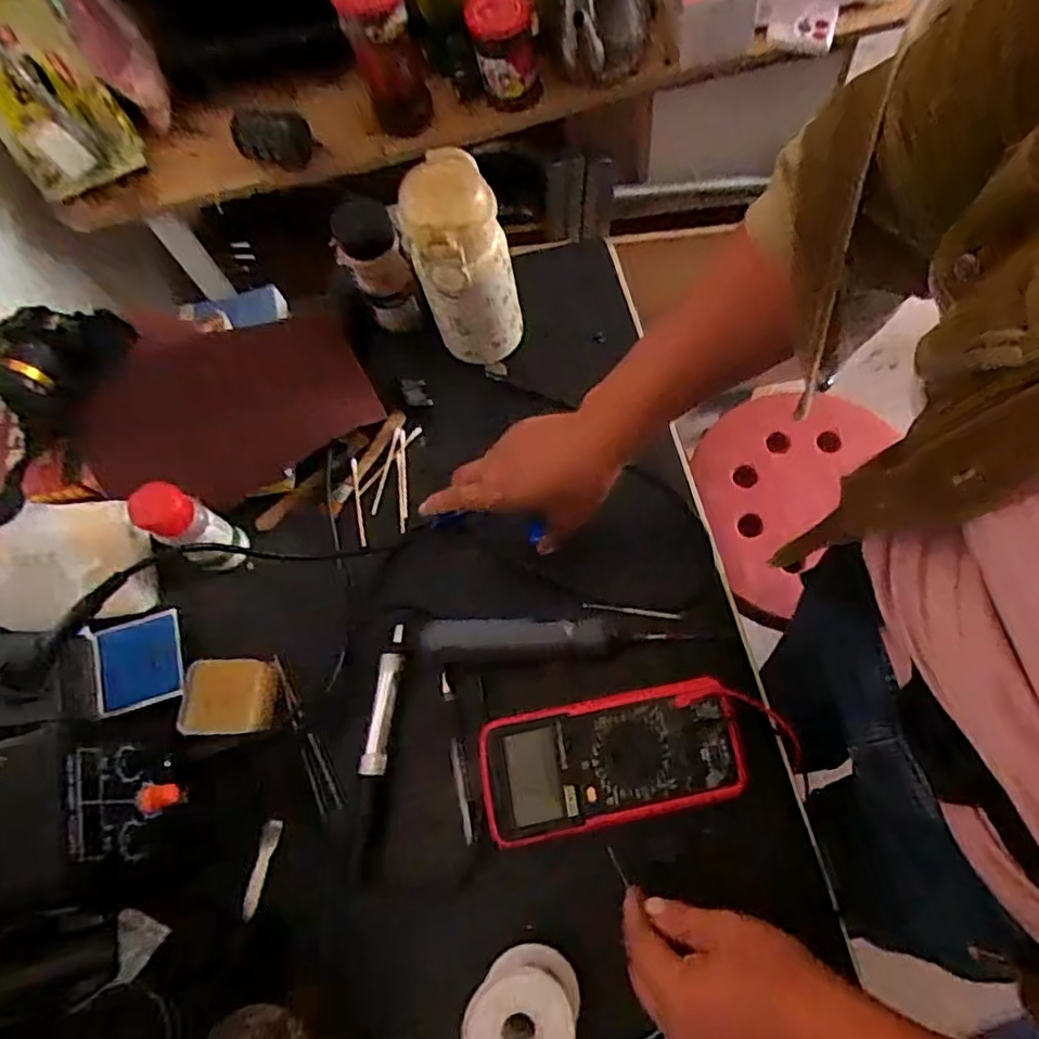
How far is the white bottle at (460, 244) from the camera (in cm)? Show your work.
Opposite edges: (428, 151), (492, 367)
True size parallel to the image plane ≈ 18.8 cm
Size in the image = sqrt((492 - 428)^2 + (367 - 151)^2) = 225 px
Focal length ≈ 680 px
Distance from the camera = focal length * true size / size in the image = 680 * 18.8 / 225 = 56.8 cm
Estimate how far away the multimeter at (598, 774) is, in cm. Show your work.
Opposite edges: (481, 787), (739, 736)
True size parallel to the image plane ≈ 19.5 cm
Size in the image = sqrt((739 - 481)^2 + (787 - 736)^2) = 263 px
Distance from the camera = focal length * true size / size in the image = 680 * 19.5 / 263 = 50.4 cm
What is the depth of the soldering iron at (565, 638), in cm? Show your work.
Opposite edges: (413, 642), (717, 634)
True size parallel to the image plane ≈ 24.0 cm
Size in the image = sqrt((717 - 413)^2 + (642 - 634)^2) = 304 px
Distance from the camera = focal length * true size / size in the image = 680 * 24.0 / 304 = 53.7 cm
